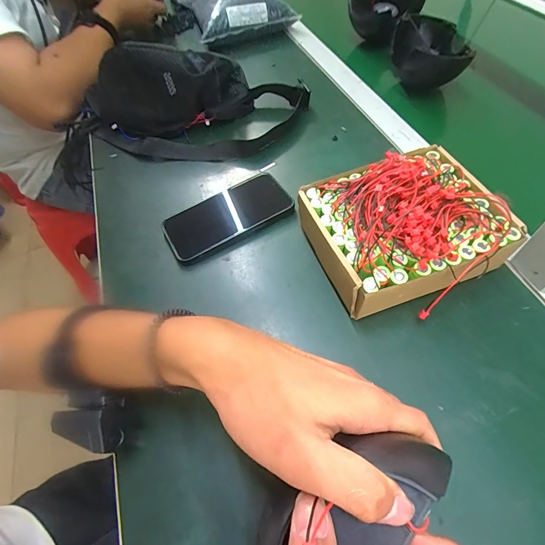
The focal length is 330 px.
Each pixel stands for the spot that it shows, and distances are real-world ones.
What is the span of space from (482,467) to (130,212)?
0.43 metres

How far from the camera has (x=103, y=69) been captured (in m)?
0.47

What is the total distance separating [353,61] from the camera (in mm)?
643

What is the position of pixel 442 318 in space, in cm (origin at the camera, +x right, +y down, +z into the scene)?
(15.4, 4.1, 29.8)

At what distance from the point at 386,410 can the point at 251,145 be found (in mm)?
371

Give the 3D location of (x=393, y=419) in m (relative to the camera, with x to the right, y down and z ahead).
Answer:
(0.068, 0.083, 0.185)

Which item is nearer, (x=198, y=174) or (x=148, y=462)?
(x=148, y=462)

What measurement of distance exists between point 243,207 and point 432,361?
258mm

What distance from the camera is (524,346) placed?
28.1cm

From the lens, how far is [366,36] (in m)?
0.60

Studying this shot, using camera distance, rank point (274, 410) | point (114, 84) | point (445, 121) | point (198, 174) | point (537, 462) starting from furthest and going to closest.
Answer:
point (445, 121) → point (114, 84) → point (198, 174) → point (537, 462) → point (274, 410)

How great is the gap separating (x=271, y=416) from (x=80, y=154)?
2.129 ft

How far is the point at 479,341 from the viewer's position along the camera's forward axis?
11.27 inches

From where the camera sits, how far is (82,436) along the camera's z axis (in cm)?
24.3

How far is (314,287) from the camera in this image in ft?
1.07

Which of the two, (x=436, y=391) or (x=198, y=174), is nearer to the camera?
(x=436, y=391)

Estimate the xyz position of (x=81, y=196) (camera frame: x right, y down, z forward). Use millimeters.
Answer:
(-441, -176, 761)

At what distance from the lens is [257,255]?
35.8 centimetres

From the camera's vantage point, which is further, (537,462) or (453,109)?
(453,109)

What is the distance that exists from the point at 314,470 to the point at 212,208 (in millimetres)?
302

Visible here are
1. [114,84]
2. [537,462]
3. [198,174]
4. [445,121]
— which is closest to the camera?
[537,462]

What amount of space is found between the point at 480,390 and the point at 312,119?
0.39 meters

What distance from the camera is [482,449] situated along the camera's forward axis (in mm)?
246
